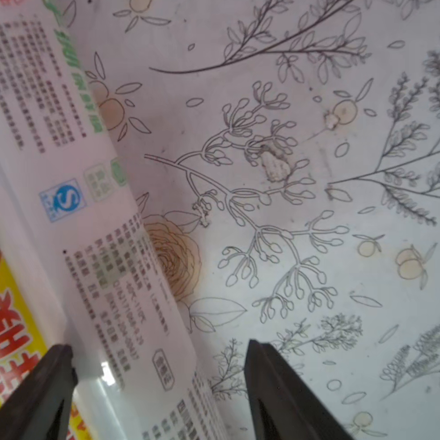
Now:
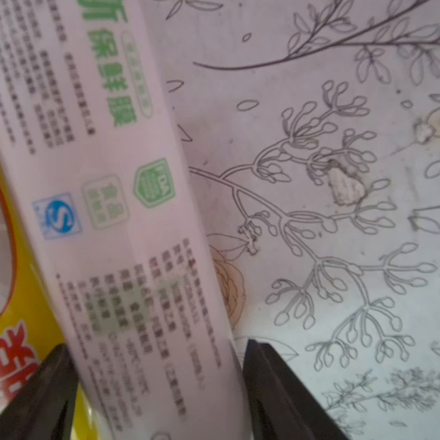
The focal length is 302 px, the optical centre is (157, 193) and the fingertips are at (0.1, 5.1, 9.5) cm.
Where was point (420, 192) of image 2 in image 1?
[333, 168]
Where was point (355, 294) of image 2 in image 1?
[289, 255]
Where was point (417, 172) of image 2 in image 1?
[329, 152]
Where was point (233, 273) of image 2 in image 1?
[189, 244]
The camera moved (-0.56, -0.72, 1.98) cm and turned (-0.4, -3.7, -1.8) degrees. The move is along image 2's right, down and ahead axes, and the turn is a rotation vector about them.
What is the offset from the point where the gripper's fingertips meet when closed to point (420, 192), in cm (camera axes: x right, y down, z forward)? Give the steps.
Match in image 1: (333, 168)
Lens distortion: small
Corrected for the turn = (333, 168) rotated by (0.4, 3.7, 1.8) degrees = (361, 171)
Shift in x = 361 − 420 = -59 px
Pixels from centre = 361 − 157 = 204 px
Depth = (focal length × move right − pixels from centre × move ahead) ÷ shift = (302 × (-0.56) − 204 × 1.98) ÷ (-59) = (-169.12 − 403.92) ÷ (-59) = -573.04 ÷ (-59) = 9.7 cm
Right of the camera = (x − centre x) × depth ÷ focal length = (420 − 157) × 9.7 ÷ 302 = 8.4 cm
Down from the camera = (y − centre y) × depth ÷ focal length = (192 − 193) × 9.7 ÷ 302 = 0.0 cm
From the fingertips = (right, down, depth) − fingertips = (8.4, 0.0, 9.7) − (0.1, 5.1, 9.5) = (8.3, -5.1, 0.2) cm
Between the fingers? no
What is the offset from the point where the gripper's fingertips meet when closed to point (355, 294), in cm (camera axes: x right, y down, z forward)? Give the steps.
Match in image 1: (289, 255)
Lens distortion: small
Corrected for the turn = (289, 255) rotated by (0.4, 3.7, 1.8) degrees = (311, 259)
Shift in x = 311 − 355 = -44 px
Pixels from centre = 311 − 157 = 154 px
Depth = (focal length × move right − pixels from centre × move ahead) ÷ shift = (302 × (-0.56) − 154 × 1.98) ÷ (-44) = (-169.12 − 304.92) ÷ (-44) = -474.04 ÷ (-44) = 10.8 cm
Right of the camera ≈ 7.1 cm
Down from the camera ≈ 3.4 cm
From the fingertips = (right, down, depth) − fingertips = (7.1, 3.4, 10.8) − (0.1, 5.1, 9.5) = (7.0, -1.7, 1.3) cm
Between the fingers? no
